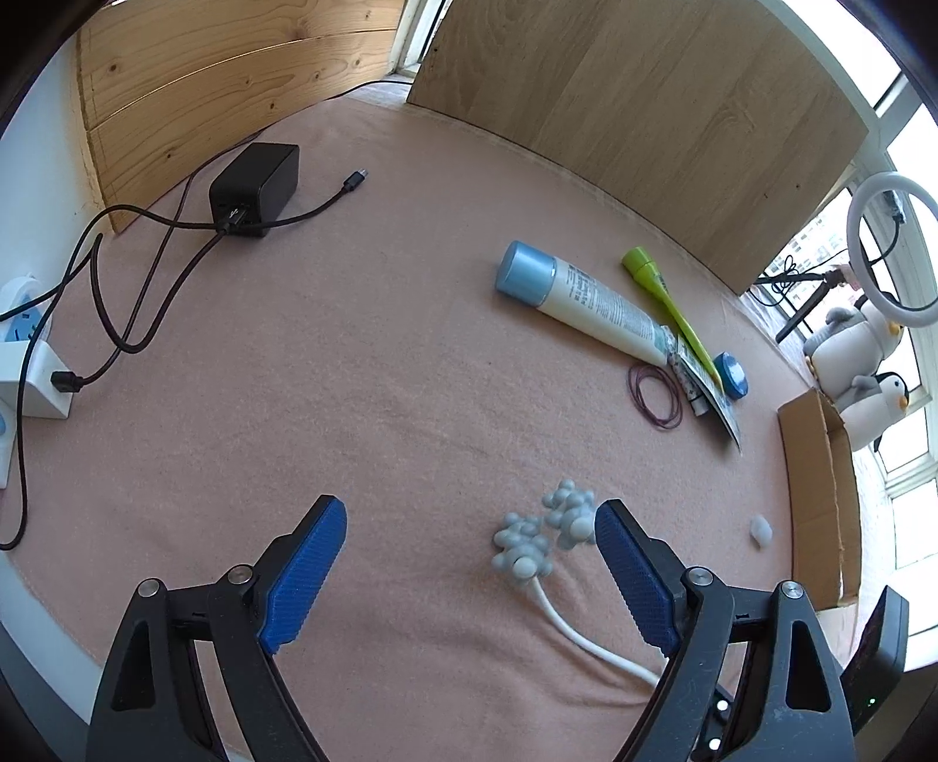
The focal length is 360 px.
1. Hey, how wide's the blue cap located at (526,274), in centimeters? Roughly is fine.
3 cm
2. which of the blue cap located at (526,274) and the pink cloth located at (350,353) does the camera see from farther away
the blue cap
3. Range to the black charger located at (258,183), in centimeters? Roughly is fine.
15 cm
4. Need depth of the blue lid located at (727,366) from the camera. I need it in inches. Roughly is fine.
11 in
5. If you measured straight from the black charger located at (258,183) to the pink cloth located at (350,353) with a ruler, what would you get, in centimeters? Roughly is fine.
12 cm
